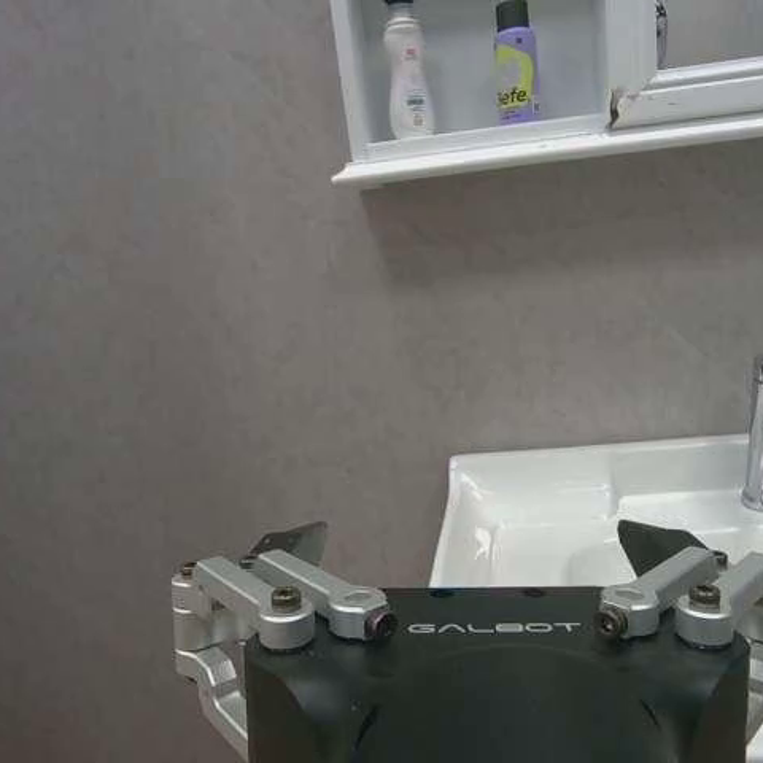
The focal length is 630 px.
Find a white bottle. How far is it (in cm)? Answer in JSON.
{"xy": [412, 115], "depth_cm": 68.5}
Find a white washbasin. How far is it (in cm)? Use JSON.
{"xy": [531, 515], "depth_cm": 80.4}
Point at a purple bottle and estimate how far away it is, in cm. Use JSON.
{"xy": [514, 40], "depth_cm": 64.5}
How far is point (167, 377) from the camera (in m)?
0.883
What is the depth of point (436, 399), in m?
0.852
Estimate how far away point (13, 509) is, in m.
0.969
